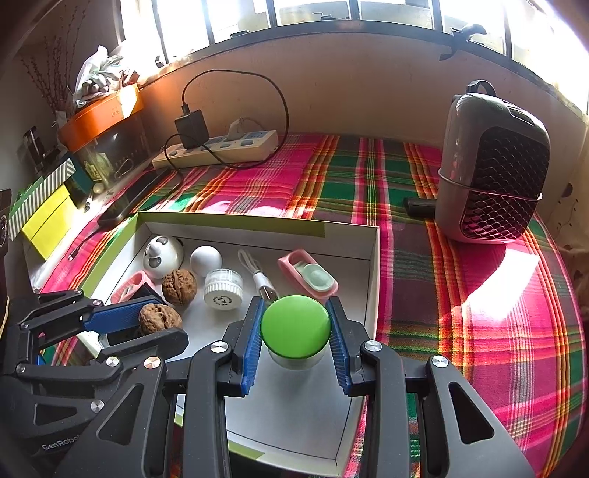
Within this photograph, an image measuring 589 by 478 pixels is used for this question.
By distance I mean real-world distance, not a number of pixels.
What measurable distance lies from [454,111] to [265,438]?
0.820 ft

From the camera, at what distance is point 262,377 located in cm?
12.1

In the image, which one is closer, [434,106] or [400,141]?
[434,106]

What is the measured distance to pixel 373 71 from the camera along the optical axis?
0.875 ft

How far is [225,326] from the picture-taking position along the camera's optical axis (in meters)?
0.147

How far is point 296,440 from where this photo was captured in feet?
0.300

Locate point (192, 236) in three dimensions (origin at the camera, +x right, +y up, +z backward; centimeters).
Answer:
(-9.8, 1.0, -20.6)

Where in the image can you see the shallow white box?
[374,257]

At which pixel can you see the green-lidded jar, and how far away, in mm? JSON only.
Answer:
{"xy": [295, 326], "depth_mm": 101}

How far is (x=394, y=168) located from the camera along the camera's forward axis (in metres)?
0.268

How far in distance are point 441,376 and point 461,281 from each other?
0.406ft

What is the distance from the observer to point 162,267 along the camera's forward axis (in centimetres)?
17.5

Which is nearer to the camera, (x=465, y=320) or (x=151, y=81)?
(x=465, y=320)

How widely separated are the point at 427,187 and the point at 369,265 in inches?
6.13

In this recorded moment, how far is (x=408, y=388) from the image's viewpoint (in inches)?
2.51

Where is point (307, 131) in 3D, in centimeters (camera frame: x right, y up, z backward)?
(2.7, 21.6, -38.7)

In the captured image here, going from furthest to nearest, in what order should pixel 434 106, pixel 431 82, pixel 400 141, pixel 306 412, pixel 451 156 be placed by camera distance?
1. pixel 400 141
2. pixel 434 106
3. pixel 431 82
4. pixel 451 156
5. pixel 306 412

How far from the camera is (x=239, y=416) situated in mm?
104

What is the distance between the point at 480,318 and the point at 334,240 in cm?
13.1
